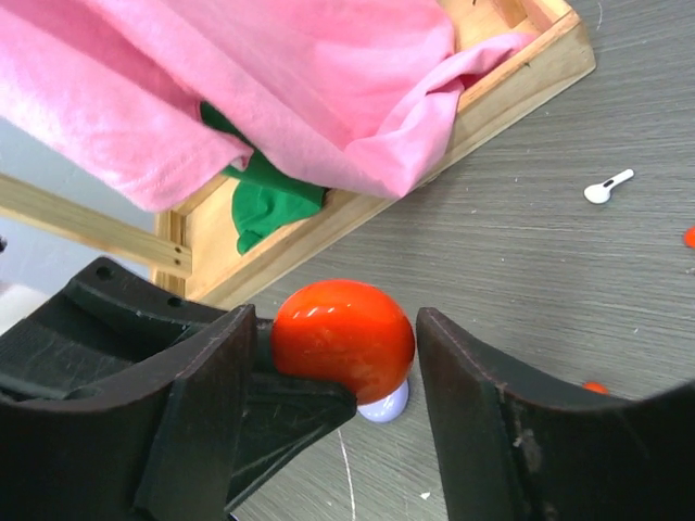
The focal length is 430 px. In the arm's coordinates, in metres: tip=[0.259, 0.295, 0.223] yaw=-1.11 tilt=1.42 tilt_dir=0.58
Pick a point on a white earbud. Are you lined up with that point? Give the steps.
White earbud: at (597, 194)
Spot straight below the gripper: (335, 316)
Error right in the image ≈ 0.082 m
Error up in the image ≈ 0.132 m
Image right, in the arm's axes = (cos(yaw), sin(yaw)) = (cos(-1.11), sin(-1.11)) = (0.445, -0.896)
Image up, in the arm's axes = (-sin(yaw), cos(yaw)) = (0.896, 0.445)
Move = error right × image right + error up × image up = 0.082 × (0.445, -0.896) + 0.132 × (0.896, 0.445) = (0.155, -0.015) m
Goal = tip + move = (0.259, 0.295) + (0.155, -0.015) = (0.414, 0.280) m
Distance to move = √(0.155² + (-0.015)²) = 0.156 m
Lined up (within 0.02 m)? 0.156 ≥ 0.02, so no
